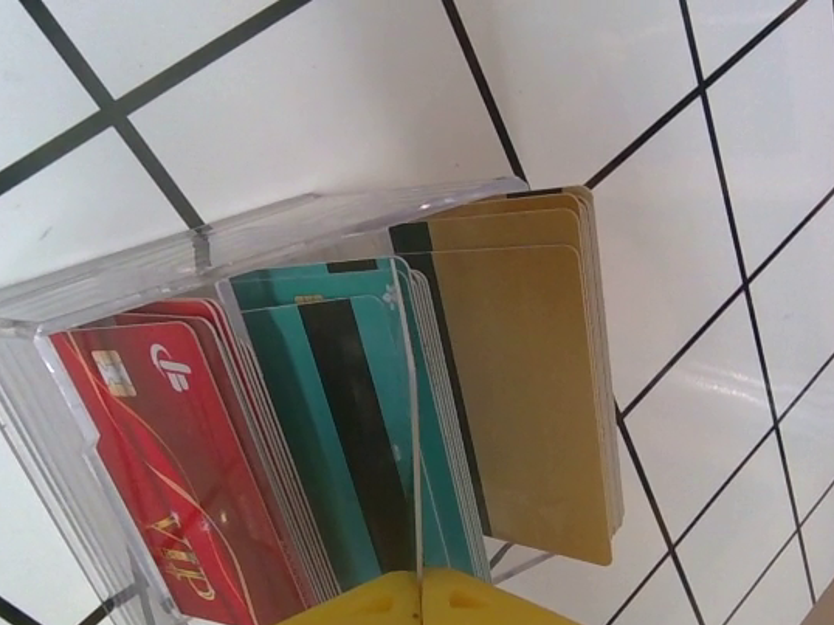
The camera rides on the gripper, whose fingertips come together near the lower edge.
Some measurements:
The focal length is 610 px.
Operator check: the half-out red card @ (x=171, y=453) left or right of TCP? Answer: That's left.
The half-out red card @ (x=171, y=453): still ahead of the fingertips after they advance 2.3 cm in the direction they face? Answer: yes
